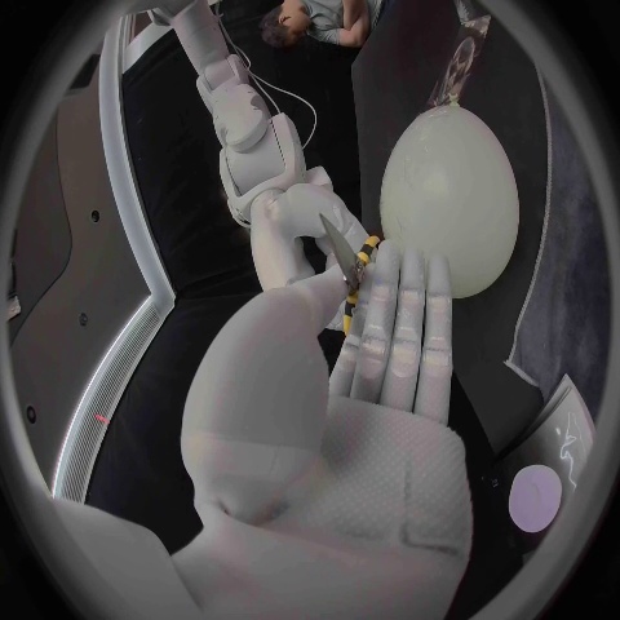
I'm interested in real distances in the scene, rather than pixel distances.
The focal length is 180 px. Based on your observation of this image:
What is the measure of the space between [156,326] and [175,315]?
0.606ft

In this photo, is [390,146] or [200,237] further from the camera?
[200,237]

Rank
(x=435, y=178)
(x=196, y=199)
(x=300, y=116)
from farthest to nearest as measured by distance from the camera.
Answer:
(x=196, y=199) > (x=300, y=116) > (x=435, y=178)

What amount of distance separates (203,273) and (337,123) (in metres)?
1.38

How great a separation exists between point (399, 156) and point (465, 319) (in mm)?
241

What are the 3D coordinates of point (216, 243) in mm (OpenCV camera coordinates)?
(-753, -422, 1221)

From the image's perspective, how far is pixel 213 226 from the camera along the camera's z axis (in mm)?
1153

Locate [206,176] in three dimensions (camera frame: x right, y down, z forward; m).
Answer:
(-0.748, -0.759, 0.966)

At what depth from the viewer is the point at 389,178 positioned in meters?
0.14

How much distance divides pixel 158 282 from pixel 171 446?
3.999 ft

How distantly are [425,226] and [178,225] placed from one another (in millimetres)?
1625

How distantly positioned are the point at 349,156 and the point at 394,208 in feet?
3.54

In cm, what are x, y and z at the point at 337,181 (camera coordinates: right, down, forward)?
(17.2, -67.9, 102.4)

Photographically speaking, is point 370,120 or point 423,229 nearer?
point 423,229

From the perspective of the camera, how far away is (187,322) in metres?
1.14

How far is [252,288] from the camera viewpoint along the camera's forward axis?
48.96 inches

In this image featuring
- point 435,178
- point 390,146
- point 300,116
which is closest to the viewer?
point 435,178

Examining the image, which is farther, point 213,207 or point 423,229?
point 213,207

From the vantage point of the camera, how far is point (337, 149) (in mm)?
918

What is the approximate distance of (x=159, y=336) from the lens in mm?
1099

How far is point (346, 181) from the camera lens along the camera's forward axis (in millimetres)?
1022

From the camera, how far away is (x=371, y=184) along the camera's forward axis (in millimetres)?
518

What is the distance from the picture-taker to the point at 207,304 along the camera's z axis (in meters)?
1.26
